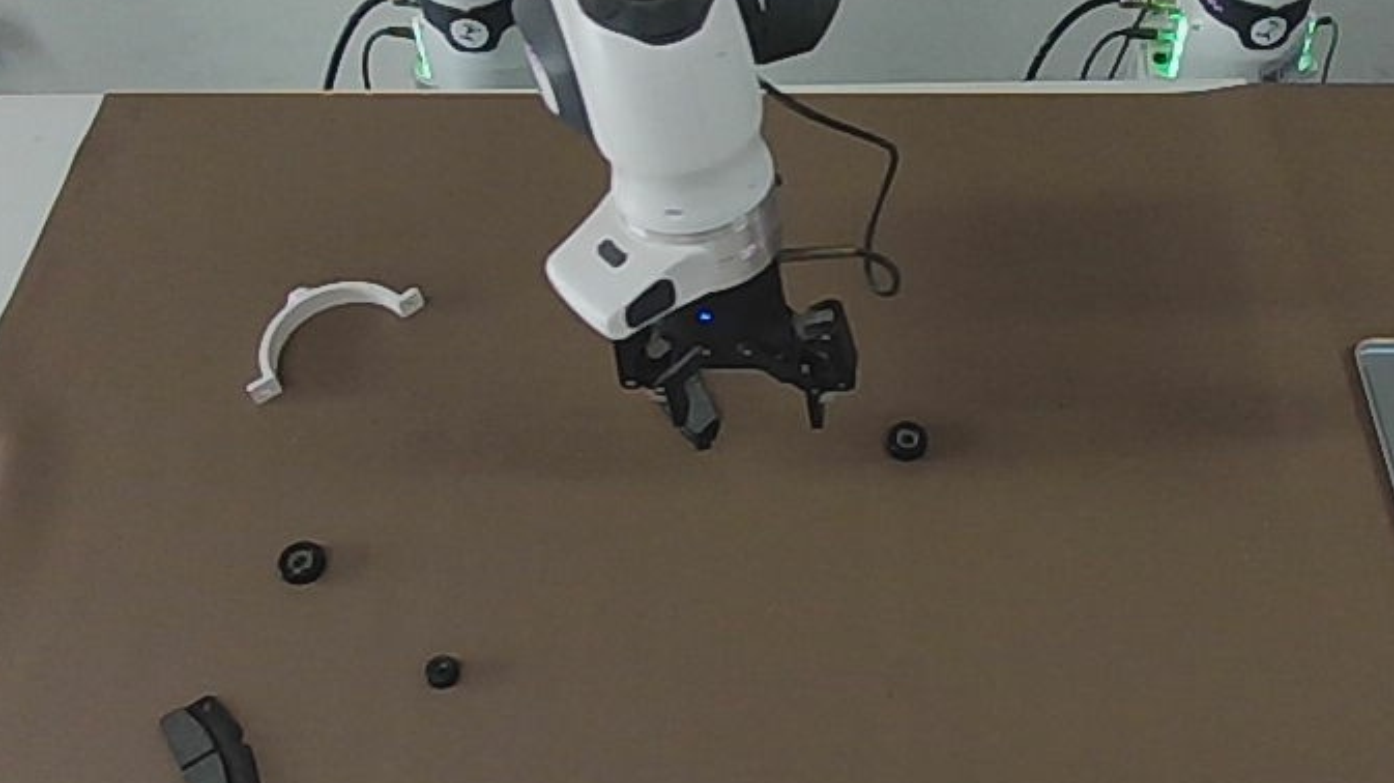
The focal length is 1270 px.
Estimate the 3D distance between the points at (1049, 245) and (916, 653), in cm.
40.3
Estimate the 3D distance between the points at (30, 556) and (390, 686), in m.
0.30
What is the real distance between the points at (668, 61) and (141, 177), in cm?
80.8
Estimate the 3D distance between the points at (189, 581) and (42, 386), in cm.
23.6
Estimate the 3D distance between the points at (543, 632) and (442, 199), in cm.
44.2
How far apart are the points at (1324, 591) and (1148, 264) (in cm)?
32.4
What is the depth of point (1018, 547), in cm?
96.0
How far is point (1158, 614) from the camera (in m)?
0.93
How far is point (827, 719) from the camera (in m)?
0.88
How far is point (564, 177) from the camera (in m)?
1.17
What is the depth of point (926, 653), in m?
0.91
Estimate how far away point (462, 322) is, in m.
1.07
